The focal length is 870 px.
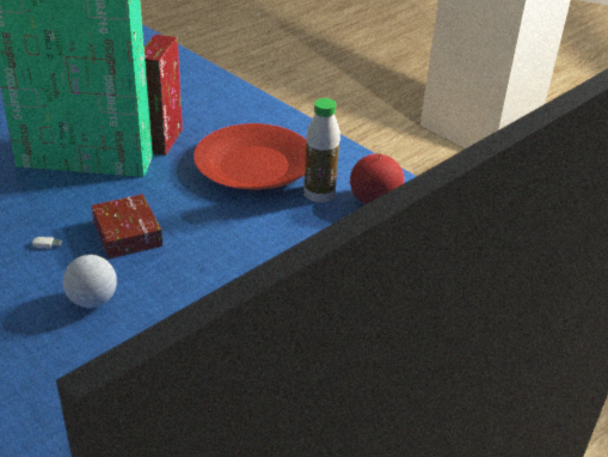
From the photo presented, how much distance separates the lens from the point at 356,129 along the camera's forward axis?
268.0 centimetres

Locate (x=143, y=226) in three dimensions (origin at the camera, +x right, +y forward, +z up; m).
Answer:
(-0.219, 1.181, 0.003)

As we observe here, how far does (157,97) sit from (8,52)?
0.224m

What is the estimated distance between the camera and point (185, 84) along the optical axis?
5.144 feet

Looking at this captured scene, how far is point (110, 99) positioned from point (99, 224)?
19.3 cm

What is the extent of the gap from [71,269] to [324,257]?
1.926 ft

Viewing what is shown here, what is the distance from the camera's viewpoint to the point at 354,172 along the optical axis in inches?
49.80

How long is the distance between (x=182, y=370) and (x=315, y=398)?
164 millimetres

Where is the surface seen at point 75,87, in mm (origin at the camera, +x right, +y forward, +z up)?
(-329, 1243, 203)

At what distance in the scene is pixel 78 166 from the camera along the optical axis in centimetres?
132.7

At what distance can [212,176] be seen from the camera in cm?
130.4

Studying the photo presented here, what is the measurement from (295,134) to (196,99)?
226mm

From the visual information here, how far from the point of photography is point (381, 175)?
48.96 inches

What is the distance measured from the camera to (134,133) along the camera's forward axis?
128.2cm

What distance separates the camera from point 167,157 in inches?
54.17

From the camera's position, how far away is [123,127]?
4.190ft

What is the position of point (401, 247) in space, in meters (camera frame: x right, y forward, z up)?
(0.070, 0.623, -0.013)
